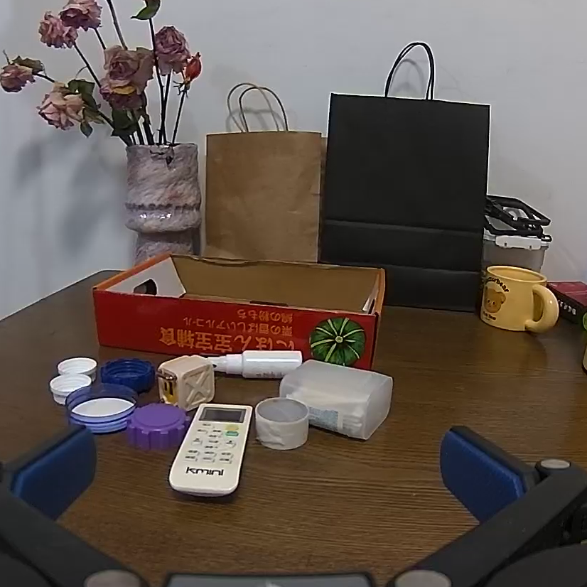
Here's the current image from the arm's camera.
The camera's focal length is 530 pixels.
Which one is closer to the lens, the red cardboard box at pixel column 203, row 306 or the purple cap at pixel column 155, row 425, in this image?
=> purple cap
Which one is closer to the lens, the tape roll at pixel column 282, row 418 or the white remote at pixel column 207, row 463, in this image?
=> white remote
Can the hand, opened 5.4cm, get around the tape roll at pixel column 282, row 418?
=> Yes.
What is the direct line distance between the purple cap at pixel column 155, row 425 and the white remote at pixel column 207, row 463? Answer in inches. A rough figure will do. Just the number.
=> 3
